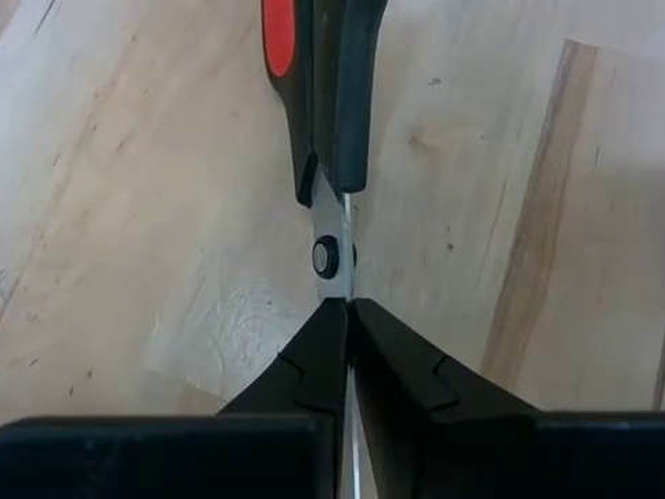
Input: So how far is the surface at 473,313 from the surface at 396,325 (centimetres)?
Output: approx. 4.3 centimetres
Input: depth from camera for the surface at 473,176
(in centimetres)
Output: approx. 13.3 centimetres
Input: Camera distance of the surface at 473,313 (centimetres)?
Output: approx. 12.4 centimetres
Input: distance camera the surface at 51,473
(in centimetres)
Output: approx. 3.4 centimetres
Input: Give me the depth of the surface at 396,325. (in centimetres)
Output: approx. 8.9 centimetres
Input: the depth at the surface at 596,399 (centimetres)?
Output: approx. 11.9 centimetres
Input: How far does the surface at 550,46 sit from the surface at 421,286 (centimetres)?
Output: approx. 8.6 centimetres
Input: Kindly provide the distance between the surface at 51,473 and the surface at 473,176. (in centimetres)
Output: approx. 12.3 centimetres
